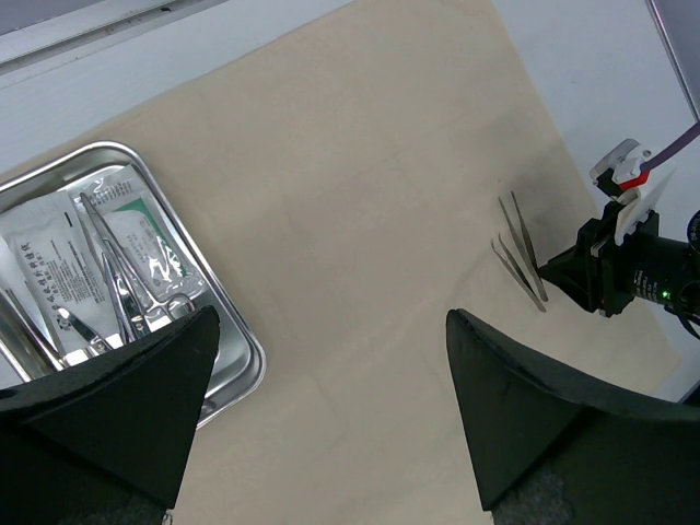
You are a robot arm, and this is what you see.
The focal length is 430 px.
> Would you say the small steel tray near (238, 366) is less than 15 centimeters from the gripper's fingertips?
No.
